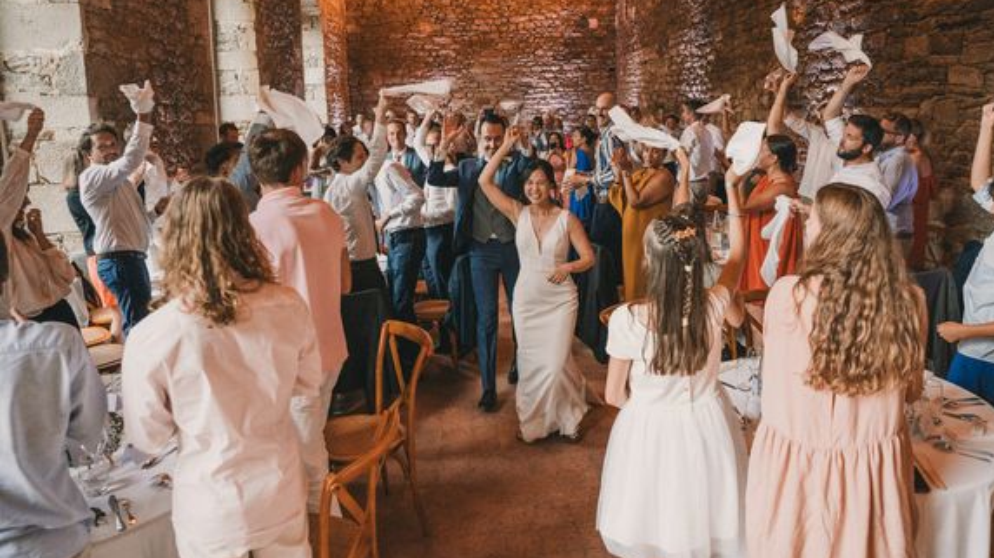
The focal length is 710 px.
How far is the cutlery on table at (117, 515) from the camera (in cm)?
174.7
